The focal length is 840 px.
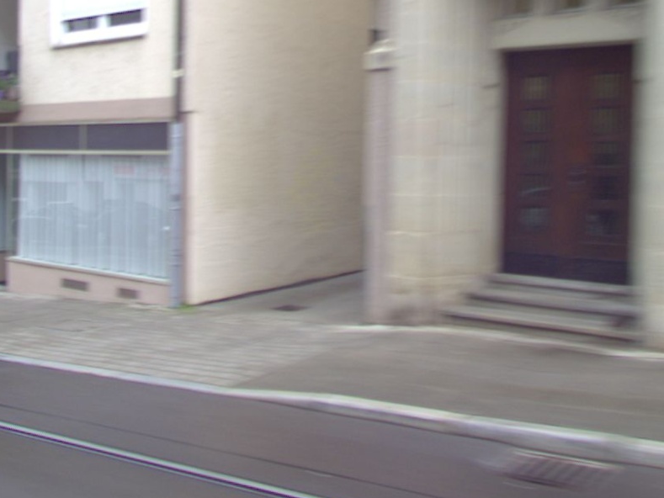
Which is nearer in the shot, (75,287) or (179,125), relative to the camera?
(179,125)

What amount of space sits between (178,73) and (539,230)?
4.97 m

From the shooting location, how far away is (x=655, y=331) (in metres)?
7.59

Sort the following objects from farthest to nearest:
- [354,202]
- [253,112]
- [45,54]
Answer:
[354,202] → [45,54] → [253,112]

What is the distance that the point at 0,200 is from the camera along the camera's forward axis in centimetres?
1460

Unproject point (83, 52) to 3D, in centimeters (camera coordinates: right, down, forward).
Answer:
(-368, -282, 1208)

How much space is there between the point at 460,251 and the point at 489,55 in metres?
2.07

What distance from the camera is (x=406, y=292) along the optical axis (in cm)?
882

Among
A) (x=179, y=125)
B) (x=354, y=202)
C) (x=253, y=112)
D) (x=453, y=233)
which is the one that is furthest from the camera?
(x=354, y=202)

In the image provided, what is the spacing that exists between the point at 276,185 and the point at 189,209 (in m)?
1.76

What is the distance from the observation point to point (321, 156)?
13.2 metres

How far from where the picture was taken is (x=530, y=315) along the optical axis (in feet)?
27.6

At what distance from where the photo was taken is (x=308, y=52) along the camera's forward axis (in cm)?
1268

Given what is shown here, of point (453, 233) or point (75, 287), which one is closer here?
point (453, 233)

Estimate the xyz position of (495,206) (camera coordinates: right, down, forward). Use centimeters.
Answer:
(174, -45, 911)

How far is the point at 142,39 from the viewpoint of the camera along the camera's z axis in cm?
1129

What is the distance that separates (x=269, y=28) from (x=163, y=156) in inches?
95.3

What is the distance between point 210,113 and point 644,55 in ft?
17.9

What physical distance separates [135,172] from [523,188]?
18.1ft

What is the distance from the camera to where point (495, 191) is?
911 centimetres

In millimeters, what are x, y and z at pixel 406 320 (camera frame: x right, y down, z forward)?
(750, 700, 8759)

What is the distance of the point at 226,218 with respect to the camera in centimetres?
1149

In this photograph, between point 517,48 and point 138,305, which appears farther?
point 138,305
